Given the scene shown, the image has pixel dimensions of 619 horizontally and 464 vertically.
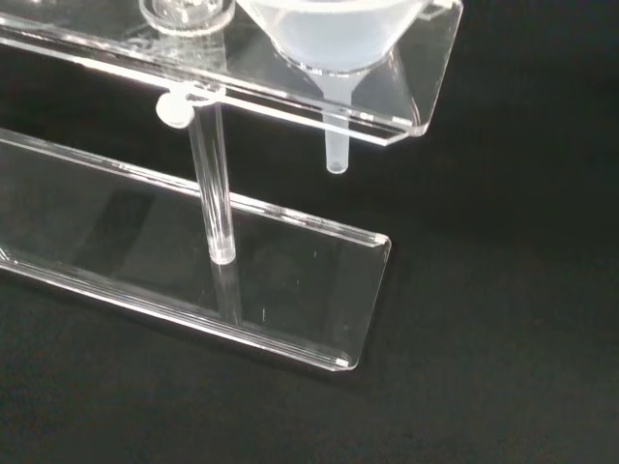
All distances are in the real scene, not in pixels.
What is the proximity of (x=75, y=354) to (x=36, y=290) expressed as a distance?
51 millimetres

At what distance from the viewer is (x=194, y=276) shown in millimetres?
360

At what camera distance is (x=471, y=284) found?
0.369 meters

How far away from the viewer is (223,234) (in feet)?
1.116

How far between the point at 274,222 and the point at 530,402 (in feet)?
0.609

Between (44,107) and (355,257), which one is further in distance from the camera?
(44,107)

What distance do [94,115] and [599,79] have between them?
0.399m

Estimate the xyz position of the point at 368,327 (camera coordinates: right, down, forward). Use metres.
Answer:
(0.033, 0.056, 0.348)

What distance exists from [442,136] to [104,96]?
255 millimetres

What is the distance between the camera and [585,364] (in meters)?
0.343

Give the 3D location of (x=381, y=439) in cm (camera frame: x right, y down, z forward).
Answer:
(3.6, 10.9, 31.2)

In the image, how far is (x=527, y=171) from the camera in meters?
0.426

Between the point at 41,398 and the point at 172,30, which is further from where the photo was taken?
the point at 41,398

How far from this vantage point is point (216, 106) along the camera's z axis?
25.9 centimetres

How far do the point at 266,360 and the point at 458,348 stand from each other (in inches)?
4.39

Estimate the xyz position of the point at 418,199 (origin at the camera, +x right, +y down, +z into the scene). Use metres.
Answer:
(0.073, -0.023, 0.407)

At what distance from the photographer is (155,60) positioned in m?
0.204

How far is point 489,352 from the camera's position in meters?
0.344

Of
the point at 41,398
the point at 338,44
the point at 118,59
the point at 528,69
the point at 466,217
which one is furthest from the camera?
the point at 528,69

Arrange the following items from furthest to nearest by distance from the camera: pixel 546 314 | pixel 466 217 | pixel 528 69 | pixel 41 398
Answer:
1. pixel 528 69
2. pixel 466 217
3. pixel 546 314
4. pixel 41 398

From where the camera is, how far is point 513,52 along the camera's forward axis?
0.503 metres

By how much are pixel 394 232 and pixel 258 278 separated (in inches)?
3.77

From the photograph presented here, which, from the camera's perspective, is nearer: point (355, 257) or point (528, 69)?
point (355, 257)
